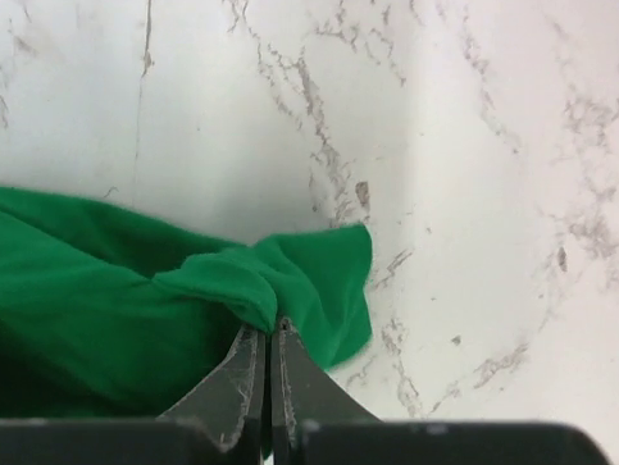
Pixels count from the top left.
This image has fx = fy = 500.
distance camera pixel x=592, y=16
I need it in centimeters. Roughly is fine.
30 cm or so.

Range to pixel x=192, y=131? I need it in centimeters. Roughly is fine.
It's roughly 23 cm from the lens.

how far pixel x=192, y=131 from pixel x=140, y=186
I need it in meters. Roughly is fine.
About 0.04 m.

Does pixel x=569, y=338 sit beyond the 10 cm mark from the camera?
Yes.

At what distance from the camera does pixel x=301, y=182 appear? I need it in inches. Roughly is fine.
Around 10 in.

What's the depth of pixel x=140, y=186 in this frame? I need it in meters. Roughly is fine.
0.23 m.

